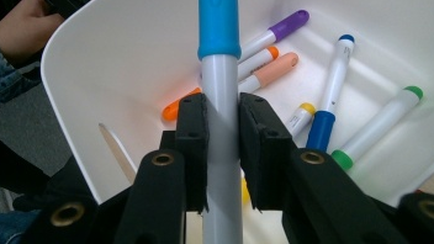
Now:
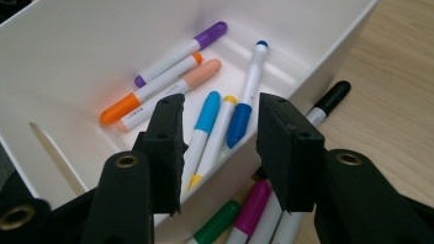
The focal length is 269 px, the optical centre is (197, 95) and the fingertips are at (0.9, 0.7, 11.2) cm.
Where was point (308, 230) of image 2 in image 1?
out of view
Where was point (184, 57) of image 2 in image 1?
[257, 50]
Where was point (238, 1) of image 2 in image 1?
out of view
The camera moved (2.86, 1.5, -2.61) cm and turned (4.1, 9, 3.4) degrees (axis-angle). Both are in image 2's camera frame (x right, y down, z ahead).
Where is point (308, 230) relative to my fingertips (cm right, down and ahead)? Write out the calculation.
In image 1: out of view, so can't triangulate
Estimated depth: about 22.7 cm
Right of the camera = (x - centre x) * depth / focal length = (308 - 197) * 22.7 / 269 = 9.4 cm
Down from the camera = (y - centre y) * depth / focal length = (230 - 95) * 22.7 / 269 = 11.4 cm
Offset = (right, down, depth) - fingertips = (9.4, 11.4, 22.7) - (0.9, 0.7, 11.2) = (8.5, 10.7, 11.5) cm
Between the fingers? no
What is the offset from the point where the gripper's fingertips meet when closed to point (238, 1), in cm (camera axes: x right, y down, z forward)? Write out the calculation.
In image 1: out of view, so can't triangulate
Estimated depth: about 30.8 cm
Right of the camera = (x - centre x) * depth / focal length = (238 - 197) * 30.8 / 269 = 4.7 cm
Down from the camera = (y - centre y) * depth / focal length = (1 - 95) * 30.8 / 269 = -10.8 cm
Offset = (right, down, depth) - fingertips = (4.7, -10.8, 30.8) - (0.9, 0.7, 11.2) = (3.8, -11.5, 19.6) cm
Between the fingers? no
